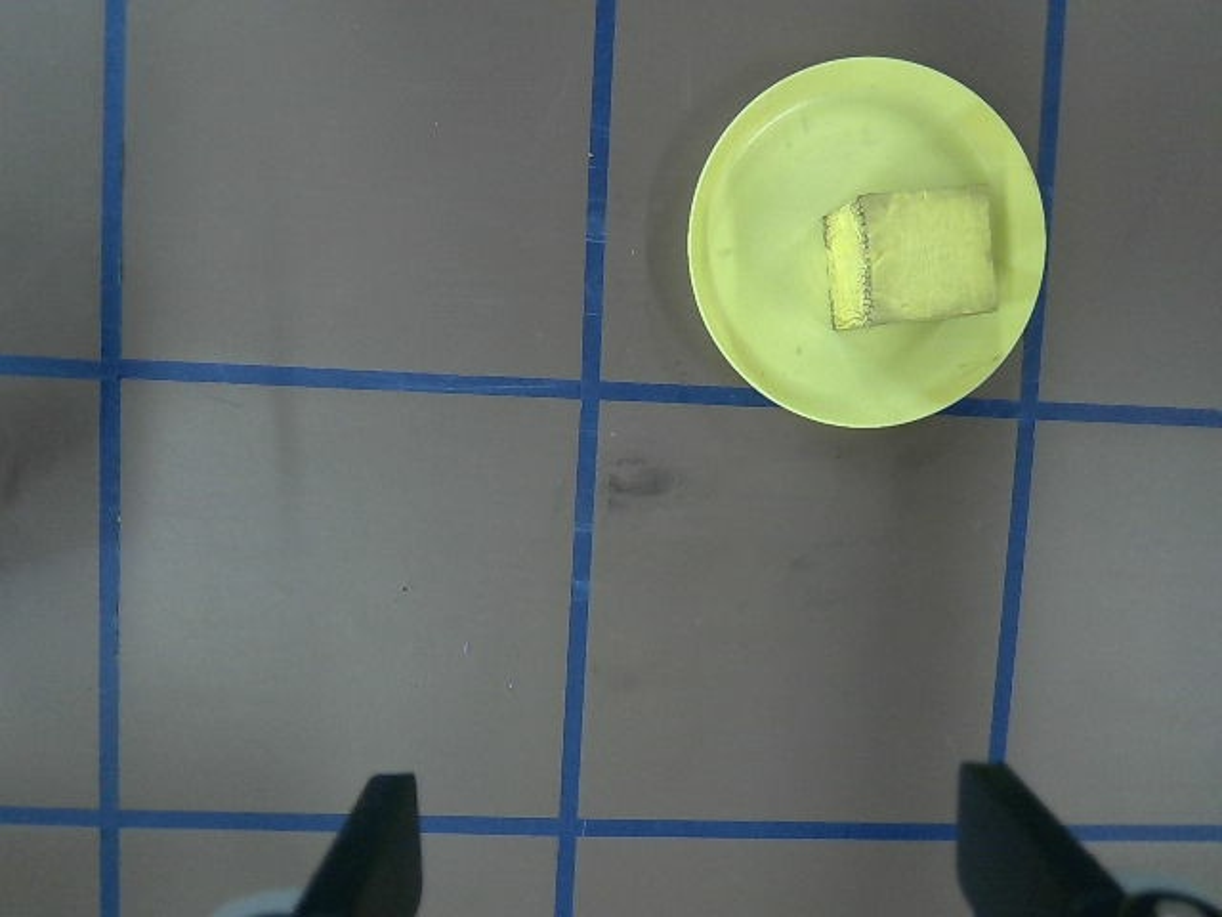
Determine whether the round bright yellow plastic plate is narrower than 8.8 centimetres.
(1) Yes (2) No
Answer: (2) No
